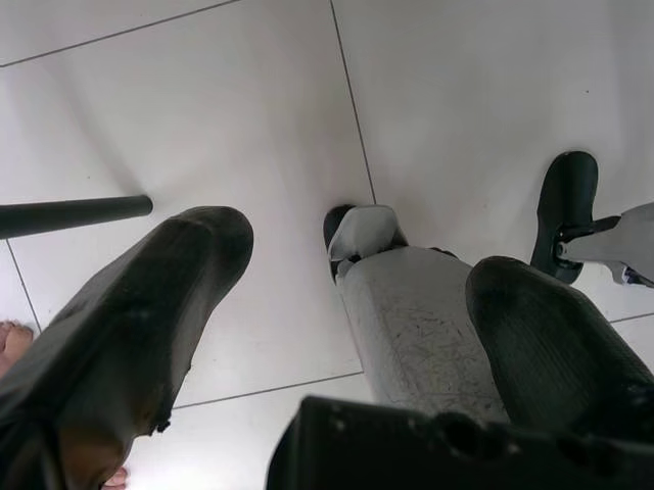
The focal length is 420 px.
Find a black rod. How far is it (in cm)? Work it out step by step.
Pixel: (72, 215)
Opposite edges: (74, 200), (77, 226)
Span in the image = √((77 − 74)² + (226 − 200)²) = 26 px
Real span ≈ 2.9 cm
Distance from the camera = focal length × real span ÷ span in the image = 420 × 2.9 ÷ 26 = 46.8 cm
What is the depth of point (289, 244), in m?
0.598
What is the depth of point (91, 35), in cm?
55.4
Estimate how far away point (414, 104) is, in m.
0.560
